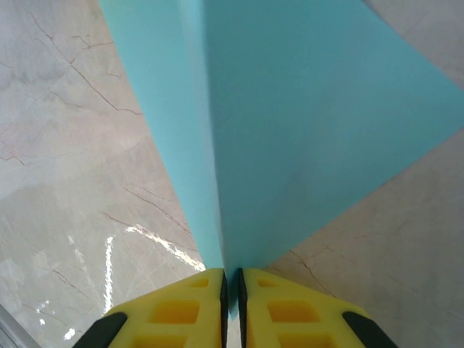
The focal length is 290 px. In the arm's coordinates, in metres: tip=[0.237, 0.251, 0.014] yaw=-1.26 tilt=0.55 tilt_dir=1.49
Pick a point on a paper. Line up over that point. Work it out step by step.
Paper: pixel (305, 130)
Where the gripper would land: (233, 282)
Offset right in the image ≈ 0.020 m
Offset up in the image ≈ 0.049 m
Image right, in the arm's axes = (cos(yaw), sin(yaw)) = (cos(-1.26), sin(-1.26)) = (0.306, -0.952)
Image up, in the arm's axes = (-sin(yaw), cos(yaw)) = (0.952, 0.306)
Move = offset right * image right + offset up * image up = 0.020 * (0.306, -0.952) + 0.049 * (0.952, 0.306) = (0.053, -0.004) m
Target = tip + move = (0.237, 0.251) + (0.053, -0.004) = (0.290, 0.247) m
Distance to move = sqrt(0.053^2 + (-0.004)^2) = 0.053 m
Lined up already (within 0.02 m)? 0.053 >= 0.02, so no
